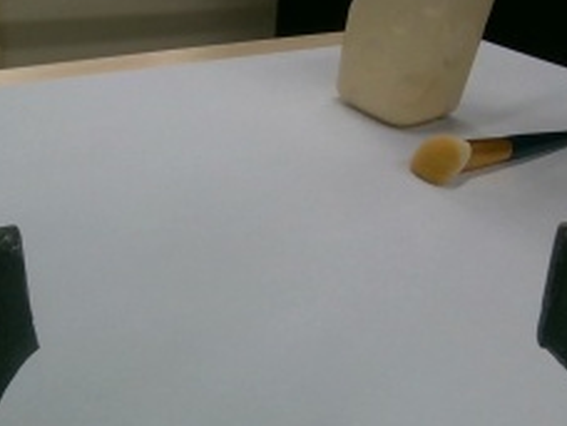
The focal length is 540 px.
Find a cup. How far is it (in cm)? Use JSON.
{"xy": [416, 33], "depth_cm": 37.2}
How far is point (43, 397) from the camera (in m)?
0.188
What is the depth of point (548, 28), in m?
0.861
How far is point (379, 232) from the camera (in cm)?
29.2
